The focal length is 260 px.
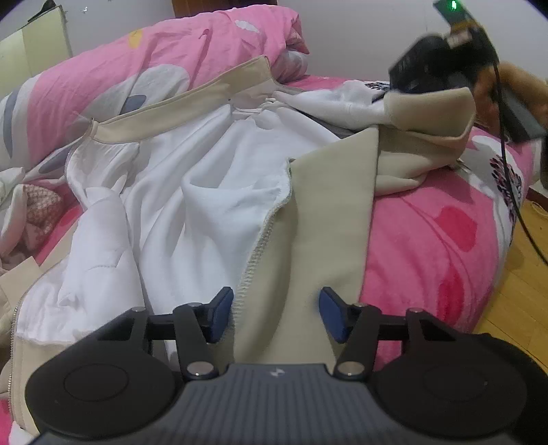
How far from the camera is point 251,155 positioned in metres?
0.33

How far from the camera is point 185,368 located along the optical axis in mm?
61

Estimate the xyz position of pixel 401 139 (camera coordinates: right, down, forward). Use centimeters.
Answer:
(13.3, -10.1, 23.2)

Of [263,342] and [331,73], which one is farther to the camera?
[331,73]

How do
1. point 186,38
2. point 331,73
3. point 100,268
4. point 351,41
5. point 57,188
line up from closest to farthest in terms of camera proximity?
point 100,268
point 57,188
point 186,38
point 351,41
point 331,73

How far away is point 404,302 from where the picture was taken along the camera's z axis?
15.4cm

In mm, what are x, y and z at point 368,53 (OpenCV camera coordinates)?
(582, -1135, 1221)

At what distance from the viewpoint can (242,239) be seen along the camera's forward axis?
0.539 feet

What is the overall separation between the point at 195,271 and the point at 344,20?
179.0 centimetres

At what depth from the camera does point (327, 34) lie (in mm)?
1324

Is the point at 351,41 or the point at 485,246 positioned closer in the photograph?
the point at 485,246

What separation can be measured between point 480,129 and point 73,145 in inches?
28.73

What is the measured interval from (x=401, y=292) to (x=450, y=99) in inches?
6.82

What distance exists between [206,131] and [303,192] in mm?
260

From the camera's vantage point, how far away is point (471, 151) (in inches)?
10.68

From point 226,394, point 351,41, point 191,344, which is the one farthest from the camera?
point 351,41

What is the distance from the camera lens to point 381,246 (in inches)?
7.32

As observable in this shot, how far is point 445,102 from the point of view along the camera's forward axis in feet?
0.55

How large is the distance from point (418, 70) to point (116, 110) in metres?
0.45

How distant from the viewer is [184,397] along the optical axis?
0.05m

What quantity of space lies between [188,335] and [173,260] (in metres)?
0.13

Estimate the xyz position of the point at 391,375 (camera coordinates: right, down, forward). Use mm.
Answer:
(30, 37, 55)

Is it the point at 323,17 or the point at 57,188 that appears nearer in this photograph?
the point at 57,188
